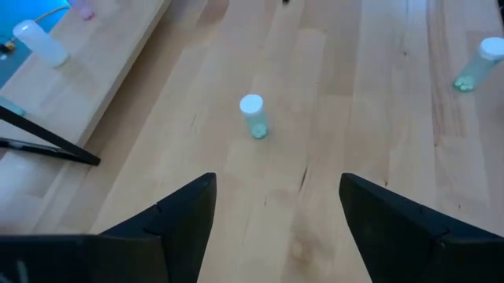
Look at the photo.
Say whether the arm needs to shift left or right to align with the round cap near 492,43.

Right.

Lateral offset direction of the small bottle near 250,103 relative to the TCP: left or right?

Left.

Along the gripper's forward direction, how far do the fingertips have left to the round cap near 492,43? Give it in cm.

About 19.3 centimetres.

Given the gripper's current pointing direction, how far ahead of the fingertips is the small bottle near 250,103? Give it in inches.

About 7.3 inches.

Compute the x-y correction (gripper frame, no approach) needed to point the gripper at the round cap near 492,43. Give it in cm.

24.2 centimetres right, 6.4 centimetres up.

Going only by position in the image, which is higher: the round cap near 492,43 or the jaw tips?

The round cap near 492,43.

